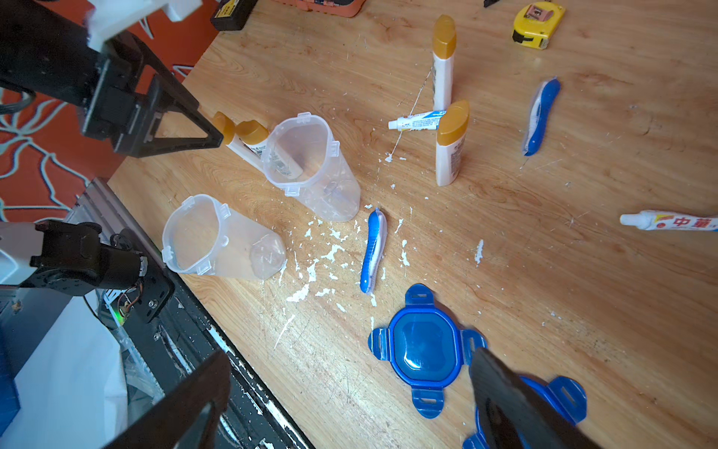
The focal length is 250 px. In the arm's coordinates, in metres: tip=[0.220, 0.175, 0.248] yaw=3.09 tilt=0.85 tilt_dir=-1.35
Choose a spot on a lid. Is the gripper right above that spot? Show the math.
Lid: at (454, 120)
Where the gripper would land: (407, 332)
Gap right in the picture ≈ 0.066 m
Gap up in the picture ≈ 0.180 m
Picture right, in the arm's axes = (cos(yaw), sin(yaw)) = (cos(3.09), sin(3.09)) = (-0.999, 0.052)
Picture up, in the arm's axes = (-sin(yaw), cos(yaw)) = (-0.052, -0.999)
Move = gap right × picture right + gap up × picture up = 0.066 × (-0.999, 0.052) + 0.180 × (-0.052, -0.999) = (-0.075, -0.176) m
Goal = tip + move = (0.220, 0.175) + (-0.075, -0.176) = (0.145, -0.001) m
Distance to move = √((-0.075)² + (-0.176)²) = 0.191 m
Lined up (within 0.02 m)? 0.191 ≥ 0.02, so no
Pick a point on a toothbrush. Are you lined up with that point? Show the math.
Toothbrush: at (377, 220)
Where the gripper would land: (407, 332)
Gap right in the picture ≈ -0.032 m
Gap up in the picture ≈ 0.132 m
Picture right, in the arm's axes = (cos(yaw), sin(yaw)) = (cos(3.09), sin(3.09)) = (-0.999, 0.052)
Picture up, in the arm's axes = (-sin(yaw), cos(yaw)) = (-0.052, -0.999)
Move = gap right × picture right + gap up × picture up = -0.032 × (-0.999, 0.052) + 0.132 × (-0.052, -0.999) = (0.025, -0.134) m
Goal = tip + move = (0.220, 0.175) + (0.025, -0.134) = (0.245, 0.041) m
Distance to move = √(0.025² + (-0.134)²) = 0.136 m
Lined up (within 0.02 m)? 0.136 ≥ 0.02, so no
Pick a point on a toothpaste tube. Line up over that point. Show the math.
Toothpaste tube: at (649, 220)
Where the gripper would land: (407, 332)
Gap right in the picture ≈ 0.248 m
Gap up in the picture ≈ 0.104 m
Picture right, in the arm's axes = (cos(yaw), sin(yaw)) = (cos(3.09), sin(3.09)) = (-0.999, 0.052)
Picture up, in the arm's axes = (-sin(yaw), cos(yaw)) = (-0.052, -0.999)
Move = gap right × picture right + gap up × picture up = 0.248 × (-0.999, 0.052) + 0.104 × (-0.052, -0.999) = (-0.253, -0.091) m
Goal = tip + move = (0.220, 0.175) + (-0.253, -0.091) = (-0.033, 0.084) m
Distance to move = √((-0.253)² + (-0.091)²) = 0.269 m
Already lined up (within 0.02 m)? 0.269 ≥ 0.02, so no
